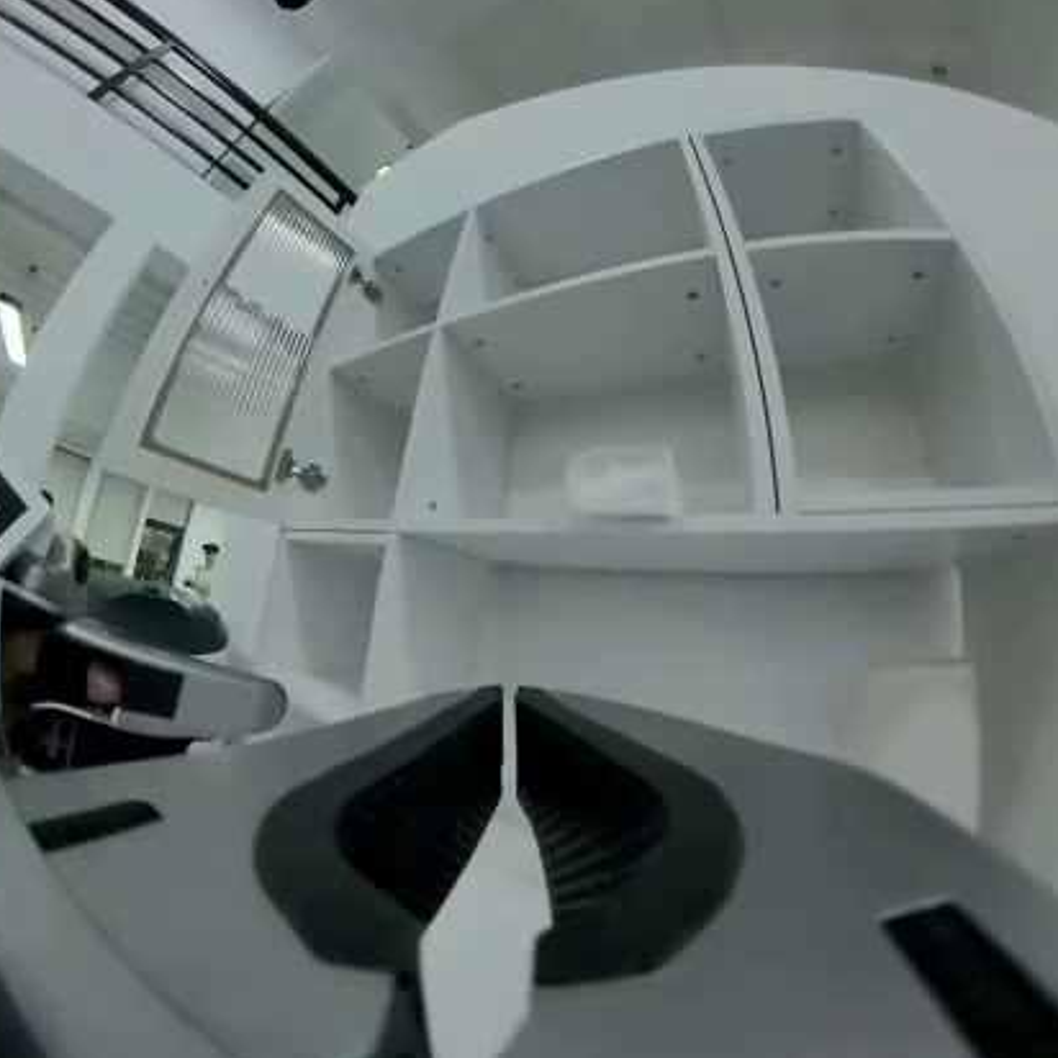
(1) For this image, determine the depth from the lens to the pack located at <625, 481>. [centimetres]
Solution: I'd say 32.8 cm.
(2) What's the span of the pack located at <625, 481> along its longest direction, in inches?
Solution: It comes to about 4.1 in.
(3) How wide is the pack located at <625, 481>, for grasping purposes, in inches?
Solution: Looks like 2.6 in.
